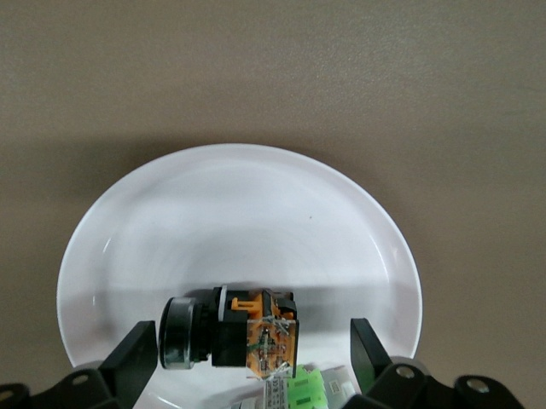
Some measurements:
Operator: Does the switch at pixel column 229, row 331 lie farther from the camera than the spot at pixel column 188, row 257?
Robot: no
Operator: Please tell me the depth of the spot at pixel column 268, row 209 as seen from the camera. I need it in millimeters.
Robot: 169 mm
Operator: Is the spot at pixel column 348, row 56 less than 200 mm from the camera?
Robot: yes
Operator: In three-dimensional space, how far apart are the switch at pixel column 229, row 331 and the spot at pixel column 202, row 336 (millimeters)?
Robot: 14 mm
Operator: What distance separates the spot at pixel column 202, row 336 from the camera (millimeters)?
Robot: 155 mm
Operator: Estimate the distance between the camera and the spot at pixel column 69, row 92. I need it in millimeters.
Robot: 158 mm
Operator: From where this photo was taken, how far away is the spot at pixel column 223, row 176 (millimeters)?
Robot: 162 mm
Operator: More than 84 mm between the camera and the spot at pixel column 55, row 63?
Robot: yes
